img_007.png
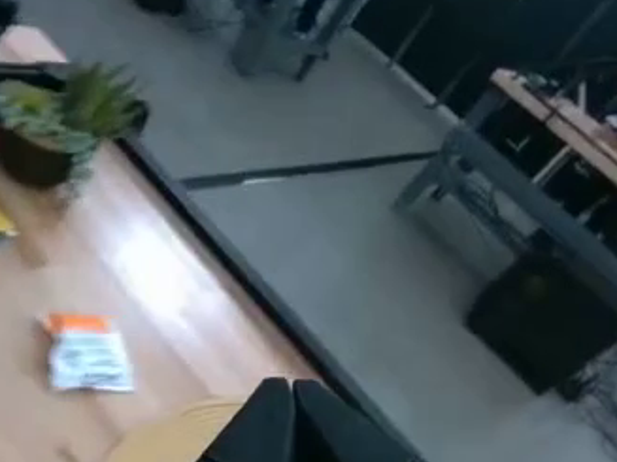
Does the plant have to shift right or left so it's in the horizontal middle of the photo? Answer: right
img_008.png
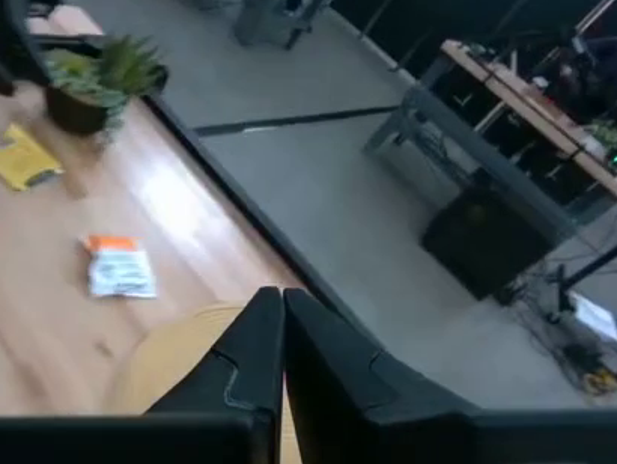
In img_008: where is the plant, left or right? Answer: left
